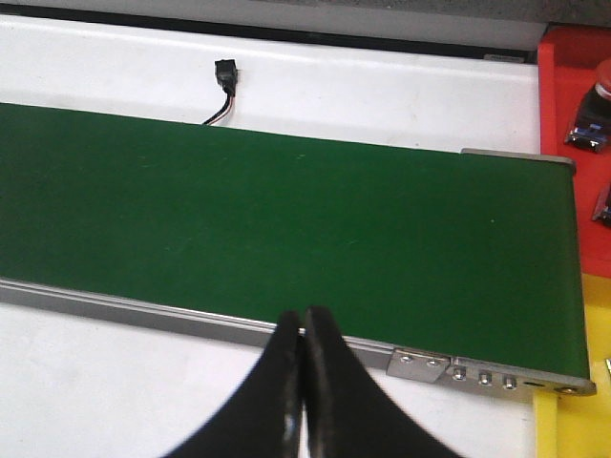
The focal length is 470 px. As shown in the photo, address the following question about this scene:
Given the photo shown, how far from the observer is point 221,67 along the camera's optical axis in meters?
0.481

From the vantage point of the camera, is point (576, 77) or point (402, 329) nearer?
point (402, 329)

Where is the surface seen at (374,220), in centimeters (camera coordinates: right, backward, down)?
(5.0, -32.4, 0.2)

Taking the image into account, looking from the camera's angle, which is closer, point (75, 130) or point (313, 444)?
point (313, 444)

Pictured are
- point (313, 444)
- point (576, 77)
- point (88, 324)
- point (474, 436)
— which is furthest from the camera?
point (576, 77)

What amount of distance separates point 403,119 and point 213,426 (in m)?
0.416

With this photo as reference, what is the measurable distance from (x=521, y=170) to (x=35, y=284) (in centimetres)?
34.3

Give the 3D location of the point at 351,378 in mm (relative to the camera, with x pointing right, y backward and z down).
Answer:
(8, -81, 28)

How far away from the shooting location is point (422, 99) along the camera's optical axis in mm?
461

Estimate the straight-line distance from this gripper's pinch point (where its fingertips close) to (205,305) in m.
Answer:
0.200

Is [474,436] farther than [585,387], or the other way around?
[474,436]

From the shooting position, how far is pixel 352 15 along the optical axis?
47.4cm

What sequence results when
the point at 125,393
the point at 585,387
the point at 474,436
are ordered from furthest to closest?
the point at 125,393 > the point at 474,436 > the point at 585,387

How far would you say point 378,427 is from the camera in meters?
0.067

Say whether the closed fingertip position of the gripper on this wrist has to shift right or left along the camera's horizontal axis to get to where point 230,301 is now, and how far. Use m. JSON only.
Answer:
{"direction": "left", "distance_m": 0.049}

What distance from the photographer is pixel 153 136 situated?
372mm

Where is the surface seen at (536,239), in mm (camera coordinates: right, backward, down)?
(152, -308, 14)

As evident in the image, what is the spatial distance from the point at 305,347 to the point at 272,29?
483mm

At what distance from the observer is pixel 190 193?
0.345m

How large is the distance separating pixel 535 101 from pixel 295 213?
27.6 cm

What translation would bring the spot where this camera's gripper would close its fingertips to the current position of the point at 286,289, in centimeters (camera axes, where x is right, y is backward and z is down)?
(-1.3, -18.8, 1.5)

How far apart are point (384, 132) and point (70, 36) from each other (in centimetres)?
38.0

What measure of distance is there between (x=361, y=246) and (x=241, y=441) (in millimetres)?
256

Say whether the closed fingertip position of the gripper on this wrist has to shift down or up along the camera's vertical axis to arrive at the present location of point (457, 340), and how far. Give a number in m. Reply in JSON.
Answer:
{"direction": "down", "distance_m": 0.041}

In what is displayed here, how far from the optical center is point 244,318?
298 millimetres

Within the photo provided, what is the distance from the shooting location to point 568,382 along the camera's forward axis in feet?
0.872

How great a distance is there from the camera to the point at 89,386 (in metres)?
0.353
